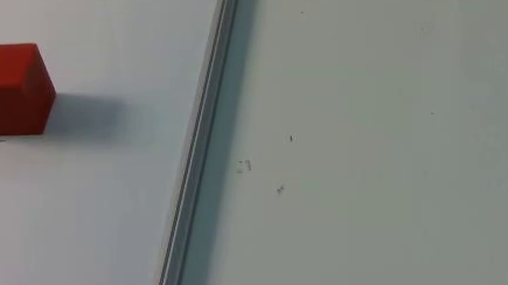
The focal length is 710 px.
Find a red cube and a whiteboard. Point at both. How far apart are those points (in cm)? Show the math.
Red cube: at (4, 87), depth ≈ 50.6 cm
Whiteboard: at (60, 217), depth ≈ 48.9 cm
Gap across the image ≈ 10.3 cm
Depth gap = 50.6 − 48.9 = 1.7 cm
Distance = √(gap across the image² + depth gap²) = √(10.3² + 1.7²) = 10.4 cm
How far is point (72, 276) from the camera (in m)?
0.456
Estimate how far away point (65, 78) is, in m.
0.587
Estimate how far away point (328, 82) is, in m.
0.582
